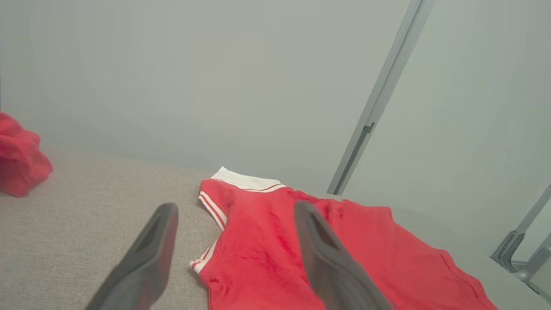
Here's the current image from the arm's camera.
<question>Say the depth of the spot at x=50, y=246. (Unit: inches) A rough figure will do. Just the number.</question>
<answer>9</answer>
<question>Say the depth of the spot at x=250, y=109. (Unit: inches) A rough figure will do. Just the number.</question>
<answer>32</answer>
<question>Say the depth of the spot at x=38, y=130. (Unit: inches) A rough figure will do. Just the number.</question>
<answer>26</answer>
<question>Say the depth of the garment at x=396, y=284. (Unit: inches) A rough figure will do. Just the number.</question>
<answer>14</answer>
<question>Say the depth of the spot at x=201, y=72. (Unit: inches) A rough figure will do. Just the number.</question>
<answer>29</answer>
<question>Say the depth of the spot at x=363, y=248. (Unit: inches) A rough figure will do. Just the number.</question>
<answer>17</answer>
